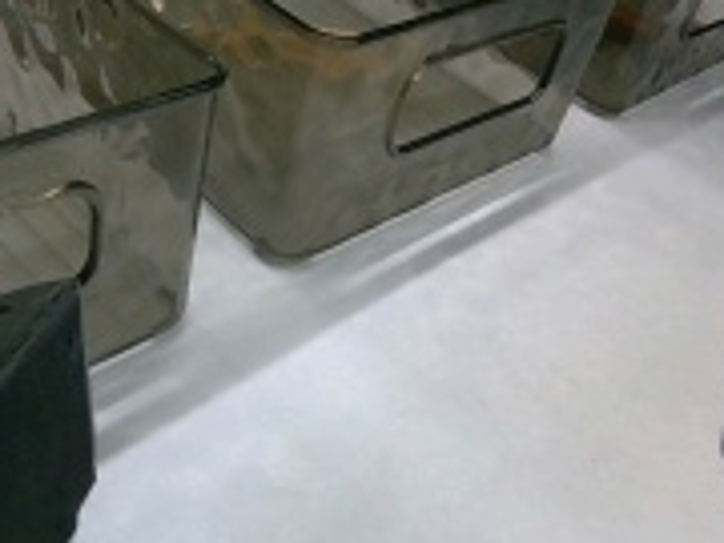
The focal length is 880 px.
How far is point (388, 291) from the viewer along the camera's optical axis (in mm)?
264

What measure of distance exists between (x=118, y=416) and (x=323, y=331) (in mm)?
63

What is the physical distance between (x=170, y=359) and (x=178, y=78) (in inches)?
2.84

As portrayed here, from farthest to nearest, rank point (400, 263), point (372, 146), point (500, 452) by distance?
point (400, 263)
point (372, 146)
point (500, 452)

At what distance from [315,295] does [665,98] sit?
0.235m

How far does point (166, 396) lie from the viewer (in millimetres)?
216

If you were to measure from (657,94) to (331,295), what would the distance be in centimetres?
22.7

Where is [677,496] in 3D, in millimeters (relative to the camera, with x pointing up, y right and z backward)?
(-59, 82, -229)

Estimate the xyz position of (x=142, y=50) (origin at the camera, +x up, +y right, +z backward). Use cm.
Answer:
(5.3, -5.3, -20.8)

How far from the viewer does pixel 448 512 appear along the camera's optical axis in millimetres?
209

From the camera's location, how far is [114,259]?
0.195m

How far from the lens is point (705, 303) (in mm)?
295

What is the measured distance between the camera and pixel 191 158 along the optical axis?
19.3 cm

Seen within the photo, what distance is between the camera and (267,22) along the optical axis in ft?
0.722

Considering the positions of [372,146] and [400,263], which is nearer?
[372,146]

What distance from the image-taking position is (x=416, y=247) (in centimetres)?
28.4

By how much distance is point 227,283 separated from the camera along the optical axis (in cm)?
25.1

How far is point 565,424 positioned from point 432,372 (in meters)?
0.039

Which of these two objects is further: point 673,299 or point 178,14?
point 673,299

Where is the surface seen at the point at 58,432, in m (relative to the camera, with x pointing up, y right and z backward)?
(-0.017, -0.032, -0.091)

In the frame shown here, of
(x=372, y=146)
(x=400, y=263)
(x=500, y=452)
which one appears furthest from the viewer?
(x=400, y=263)

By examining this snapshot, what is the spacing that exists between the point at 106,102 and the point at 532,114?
15.7cm

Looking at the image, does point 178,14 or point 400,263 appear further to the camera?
point 400,263
